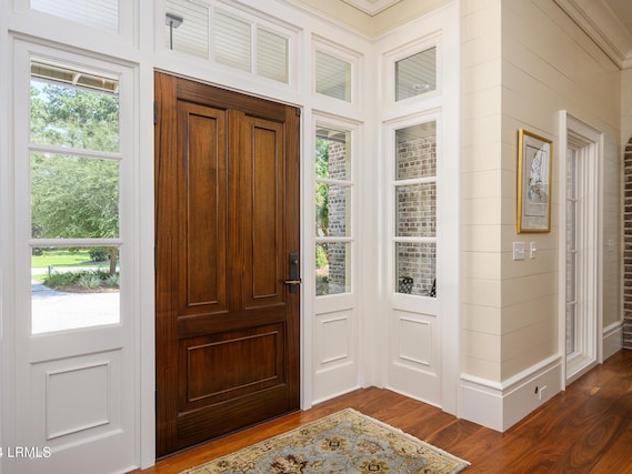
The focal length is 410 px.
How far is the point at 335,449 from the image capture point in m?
2.41

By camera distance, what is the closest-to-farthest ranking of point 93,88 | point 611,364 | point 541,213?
point 93,88, point 541,213, point 611,364

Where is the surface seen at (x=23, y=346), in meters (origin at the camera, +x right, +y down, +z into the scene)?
(-1.36, 0.51, 1.92)

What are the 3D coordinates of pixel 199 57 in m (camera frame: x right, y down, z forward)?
(-0.71, -1.09, 2.48)

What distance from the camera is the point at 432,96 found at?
3.03 metres

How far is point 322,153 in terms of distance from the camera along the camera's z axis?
3162 mm

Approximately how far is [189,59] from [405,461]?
2623 millimetres

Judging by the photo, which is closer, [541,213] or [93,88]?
[93,88]

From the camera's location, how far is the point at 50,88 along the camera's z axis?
202 cm

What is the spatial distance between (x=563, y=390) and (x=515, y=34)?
2.77 meters

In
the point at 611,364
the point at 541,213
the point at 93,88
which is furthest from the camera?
the point at 611,364

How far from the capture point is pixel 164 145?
232 cm

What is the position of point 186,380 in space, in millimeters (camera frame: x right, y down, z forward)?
(-766, 845, 2415)

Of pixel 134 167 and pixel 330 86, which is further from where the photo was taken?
pixel 330 86

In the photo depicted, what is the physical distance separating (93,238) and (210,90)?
1.10 metres

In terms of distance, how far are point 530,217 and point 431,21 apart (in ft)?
5.26

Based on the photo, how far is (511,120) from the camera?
2786mm

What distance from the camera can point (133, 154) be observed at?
87.8 inches

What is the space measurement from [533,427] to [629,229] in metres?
3.01

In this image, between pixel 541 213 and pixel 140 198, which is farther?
pixel 541 213

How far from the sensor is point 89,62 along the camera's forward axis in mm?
2097

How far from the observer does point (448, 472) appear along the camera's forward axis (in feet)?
7.13

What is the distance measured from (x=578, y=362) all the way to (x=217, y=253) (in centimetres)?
348
